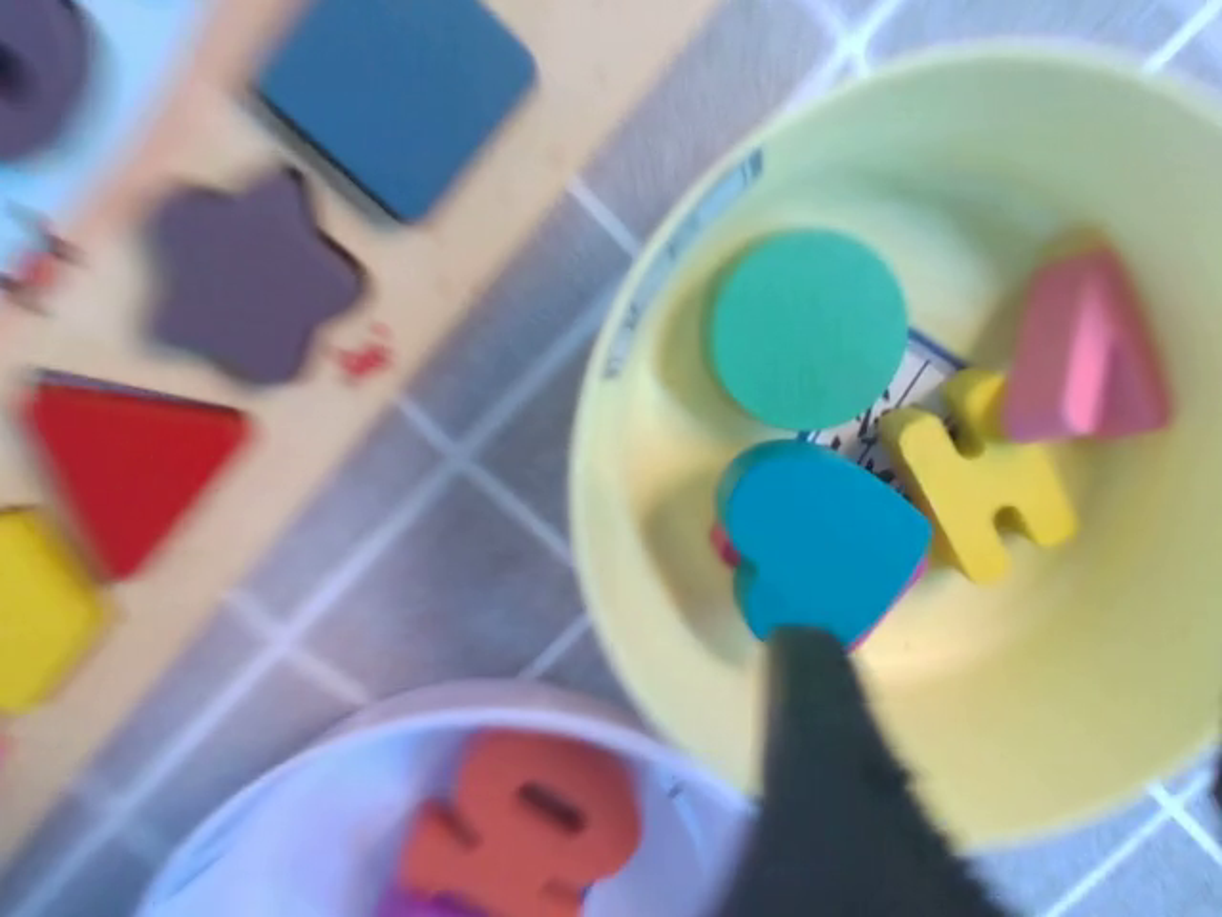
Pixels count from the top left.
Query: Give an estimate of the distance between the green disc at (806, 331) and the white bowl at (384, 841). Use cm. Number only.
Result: 12.9
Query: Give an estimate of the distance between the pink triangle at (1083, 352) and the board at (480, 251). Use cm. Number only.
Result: 10.5
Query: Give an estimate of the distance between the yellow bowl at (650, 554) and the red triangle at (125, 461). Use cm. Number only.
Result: 9.4
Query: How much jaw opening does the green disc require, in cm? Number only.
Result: 3.4
